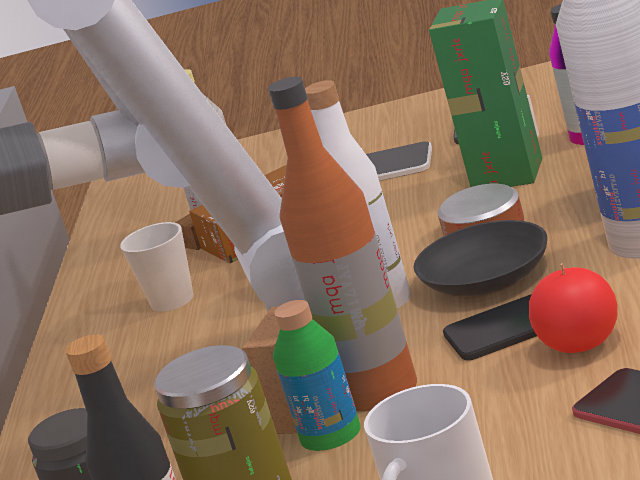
Find how much deeper point 17,113 is than the jar at pixel 60,446 in this image.
0.88 m
how far point 373,438 from the jar at pixel 60,446
0.26 m
Which object, the bowl at pixel 482,258 or point 562,320, has more distance to the camera?
the bowl at pixel 482,258
Work out how far the bowl at pixel 482,258 is from the bottle at pixel 339,256.
0.30 m
distance from camera to point 359,326?
1.67 m
Which one is closer to the lens, point 605,41 or point 373,438, in this image?
point 373,438
